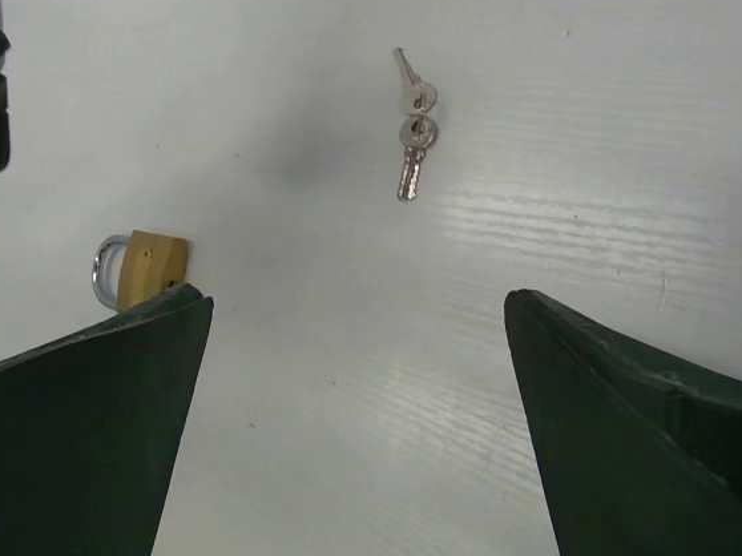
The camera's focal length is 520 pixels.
1. If the picture were mirrored horizontally, on which side of the key @ <418, 133> would the brass padlock show up, right or left?
Right.
2. If the key @ <418, 133> were packed so it is in the same image column as the brass padlock, would that mean pushing it right?
No.
3. If the photo is cropped starting at the upper edge, would the key @ <418, 133> be removed before the brass padlock?
Yes.
